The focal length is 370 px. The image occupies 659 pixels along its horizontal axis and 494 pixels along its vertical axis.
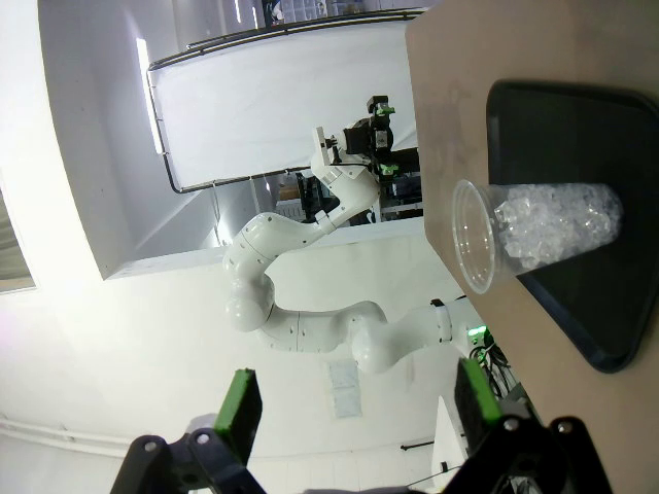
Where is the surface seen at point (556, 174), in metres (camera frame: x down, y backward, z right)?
(-0.095, -0.349, 0.256)

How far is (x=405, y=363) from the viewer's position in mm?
2394

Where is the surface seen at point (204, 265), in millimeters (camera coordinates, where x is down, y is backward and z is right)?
(39, -2069, -736)

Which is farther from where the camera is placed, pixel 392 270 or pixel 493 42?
pixel 392 270

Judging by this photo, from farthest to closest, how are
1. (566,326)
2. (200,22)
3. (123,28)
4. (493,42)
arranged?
(200,22) > (123,28) > (493,42) > (566,326)

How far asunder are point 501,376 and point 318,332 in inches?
19.29

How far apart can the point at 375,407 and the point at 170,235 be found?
7.717 feet

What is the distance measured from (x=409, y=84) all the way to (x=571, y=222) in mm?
2199

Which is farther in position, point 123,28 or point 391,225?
point 123,28

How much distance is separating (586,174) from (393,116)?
2.097 meters

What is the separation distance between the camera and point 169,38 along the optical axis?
3363 mm

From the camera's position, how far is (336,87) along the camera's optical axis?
214.7cm

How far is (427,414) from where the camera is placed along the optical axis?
262.1cm

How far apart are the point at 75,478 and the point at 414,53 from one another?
13.346 feet

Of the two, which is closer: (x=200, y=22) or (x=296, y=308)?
(x=296, y=308)

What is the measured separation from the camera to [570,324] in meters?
0.350

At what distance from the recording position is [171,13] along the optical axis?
11.151 ft

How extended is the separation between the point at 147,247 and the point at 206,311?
1030 mm

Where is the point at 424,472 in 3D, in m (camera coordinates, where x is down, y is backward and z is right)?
(1.745, -2.552, 0.775)

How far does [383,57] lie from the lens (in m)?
2.059

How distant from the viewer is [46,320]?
2.189m

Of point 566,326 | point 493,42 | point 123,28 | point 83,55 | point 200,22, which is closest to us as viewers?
point 566,326

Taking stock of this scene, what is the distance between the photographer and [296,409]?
2.518 m
